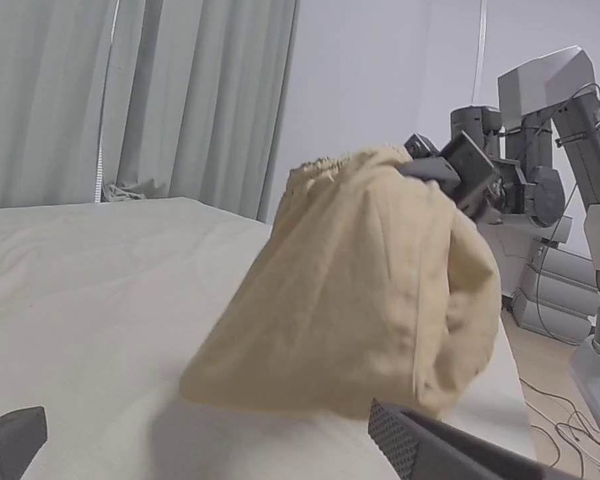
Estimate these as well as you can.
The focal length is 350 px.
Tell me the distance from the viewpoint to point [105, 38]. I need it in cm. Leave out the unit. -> 105.6
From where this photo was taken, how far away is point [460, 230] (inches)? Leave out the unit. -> 8.8
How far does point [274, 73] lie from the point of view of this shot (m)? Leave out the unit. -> 2.146
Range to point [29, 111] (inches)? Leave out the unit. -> 35.0
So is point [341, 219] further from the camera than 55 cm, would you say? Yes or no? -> no
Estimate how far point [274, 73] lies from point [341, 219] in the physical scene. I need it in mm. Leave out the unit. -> 2203
